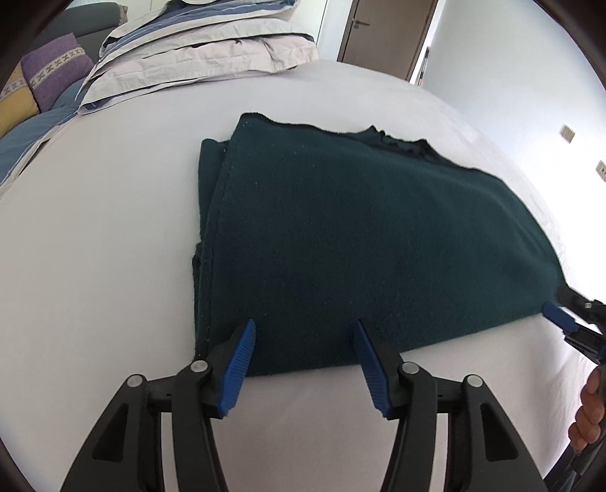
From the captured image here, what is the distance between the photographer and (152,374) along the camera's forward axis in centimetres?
10.0

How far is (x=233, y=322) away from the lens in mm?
117

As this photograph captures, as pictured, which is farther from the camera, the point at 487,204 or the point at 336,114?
the point at 336,114

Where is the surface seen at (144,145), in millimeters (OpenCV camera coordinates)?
(-207, -148, 227)

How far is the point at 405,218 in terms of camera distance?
173 mm

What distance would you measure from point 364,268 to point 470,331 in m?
0.10

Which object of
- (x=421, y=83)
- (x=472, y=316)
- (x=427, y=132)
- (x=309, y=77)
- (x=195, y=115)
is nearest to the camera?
(x=472, y=316)

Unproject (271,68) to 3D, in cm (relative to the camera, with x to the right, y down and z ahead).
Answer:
(-8.0, -49.5, 45.3)

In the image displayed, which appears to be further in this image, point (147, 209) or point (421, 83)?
point (421, 83)

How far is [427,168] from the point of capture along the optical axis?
24.0 centimetres

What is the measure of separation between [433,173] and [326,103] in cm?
26.9

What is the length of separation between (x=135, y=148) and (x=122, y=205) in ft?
0.41

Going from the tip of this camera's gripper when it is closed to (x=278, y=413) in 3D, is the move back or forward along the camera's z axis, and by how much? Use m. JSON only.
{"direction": "back", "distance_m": 0.028}

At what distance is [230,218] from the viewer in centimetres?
14.9

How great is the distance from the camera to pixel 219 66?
409 millimetres

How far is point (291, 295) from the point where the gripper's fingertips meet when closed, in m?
0.01

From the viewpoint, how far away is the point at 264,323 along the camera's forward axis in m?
0.12

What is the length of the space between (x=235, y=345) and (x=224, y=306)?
0.04m

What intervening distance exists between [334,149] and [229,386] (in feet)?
0.72

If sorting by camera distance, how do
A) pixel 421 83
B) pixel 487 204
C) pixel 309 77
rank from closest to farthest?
1. pixel 487 204
2. pixel 309 77
3. pixel 421 83

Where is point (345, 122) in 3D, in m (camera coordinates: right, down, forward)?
(0.069, -0.217, 0.324)

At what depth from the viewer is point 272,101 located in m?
0.34

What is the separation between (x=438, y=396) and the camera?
6.1 centimetres

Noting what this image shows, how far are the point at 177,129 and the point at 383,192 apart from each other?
0.927 feet

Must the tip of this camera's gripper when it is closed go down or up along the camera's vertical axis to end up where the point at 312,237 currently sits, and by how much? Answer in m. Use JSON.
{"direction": "up", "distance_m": 0.048}

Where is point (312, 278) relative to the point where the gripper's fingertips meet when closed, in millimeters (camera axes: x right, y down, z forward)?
(6, -23, 7)

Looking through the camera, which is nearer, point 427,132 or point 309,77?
point 427,132
